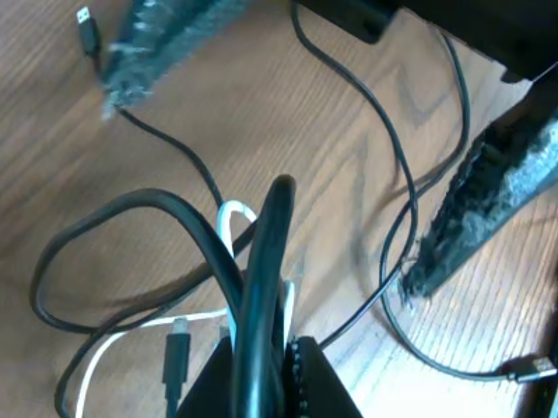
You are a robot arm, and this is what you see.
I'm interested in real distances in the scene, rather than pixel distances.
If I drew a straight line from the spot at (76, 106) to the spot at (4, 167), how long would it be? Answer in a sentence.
The straight-line distance between the spot at (76, 106) and the spot at (4, 167) is 0.069 meters.

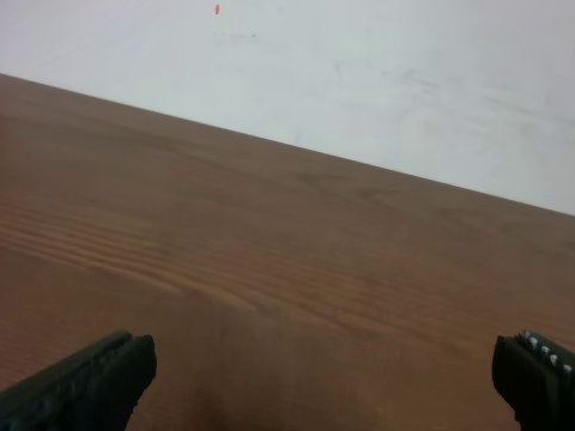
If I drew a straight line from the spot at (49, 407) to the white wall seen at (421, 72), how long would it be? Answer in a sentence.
The straight-line distance between the spot at (49, 407) and the white wall seen at (421, 72) is 0.567 meters.

